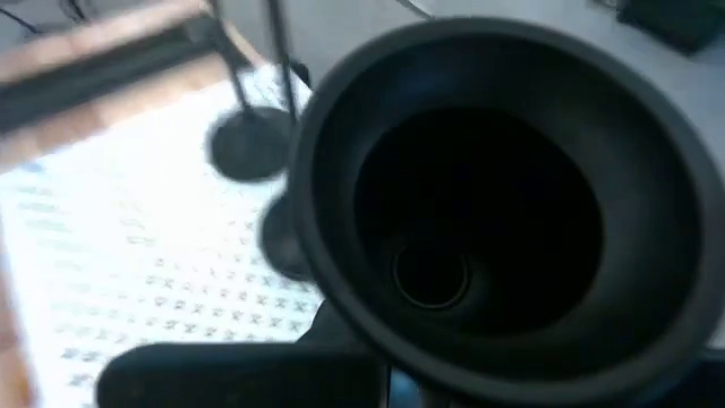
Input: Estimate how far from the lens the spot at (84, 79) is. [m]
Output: I'd say 0.497 m.
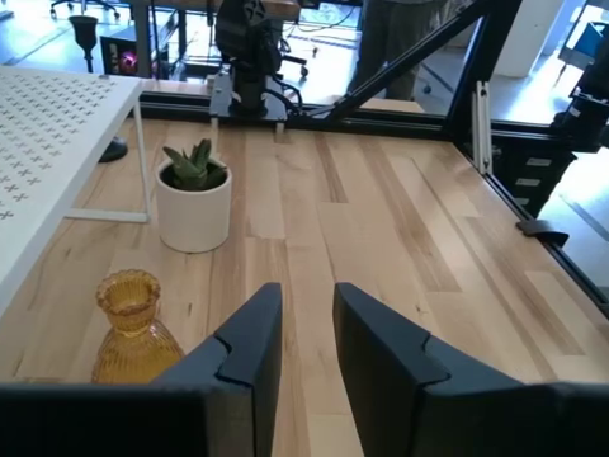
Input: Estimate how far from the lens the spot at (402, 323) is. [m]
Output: I'd say 0.082 m.
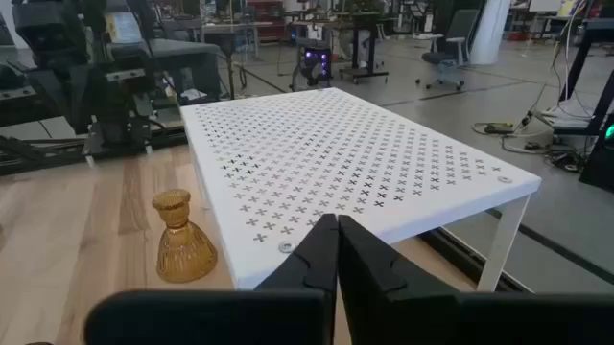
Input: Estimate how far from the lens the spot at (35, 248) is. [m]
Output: I'd say 0.389 m.
